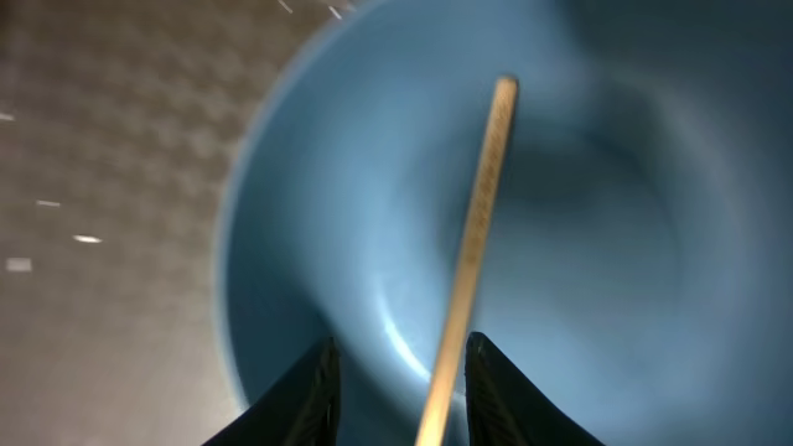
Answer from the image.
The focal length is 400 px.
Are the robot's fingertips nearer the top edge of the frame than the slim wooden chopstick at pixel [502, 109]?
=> no
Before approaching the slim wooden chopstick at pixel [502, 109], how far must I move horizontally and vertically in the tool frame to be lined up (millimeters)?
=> right: 42 mm, then up: 46 mm
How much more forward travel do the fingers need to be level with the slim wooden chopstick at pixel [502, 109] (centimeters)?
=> approx. 8.7 cm
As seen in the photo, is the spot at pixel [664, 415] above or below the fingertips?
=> below
